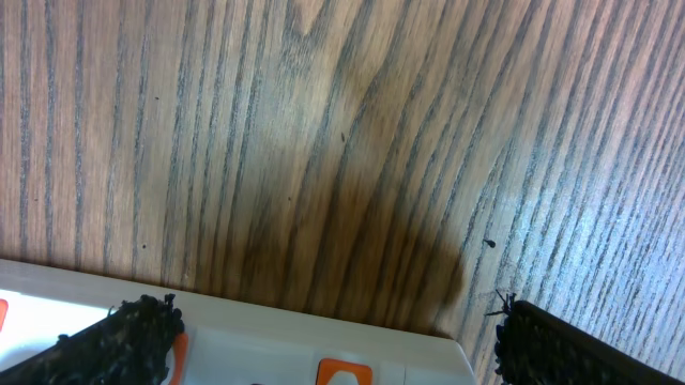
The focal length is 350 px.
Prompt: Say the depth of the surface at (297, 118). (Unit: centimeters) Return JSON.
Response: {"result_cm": 10.6}

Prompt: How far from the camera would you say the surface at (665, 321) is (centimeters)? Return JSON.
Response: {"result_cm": 11.3}

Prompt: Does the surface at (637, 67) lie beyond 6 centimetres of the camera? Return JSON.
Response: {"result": true}

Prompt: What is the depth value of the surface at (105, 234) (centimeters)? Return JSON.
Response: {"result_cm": 11.7}

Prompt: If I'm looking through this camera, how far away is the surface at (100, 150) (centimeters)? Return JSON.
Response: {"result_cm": 11.2}

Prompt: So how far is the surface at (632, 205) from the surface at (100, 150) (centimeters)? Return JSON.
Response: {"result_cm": 16.9}

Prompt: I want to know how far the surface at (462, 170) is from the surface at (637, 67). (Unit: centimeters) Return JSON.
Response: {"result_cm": 5.6}

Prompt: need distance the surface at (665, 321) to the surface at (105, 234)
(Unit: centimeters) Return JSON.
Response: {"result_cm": 18.8}

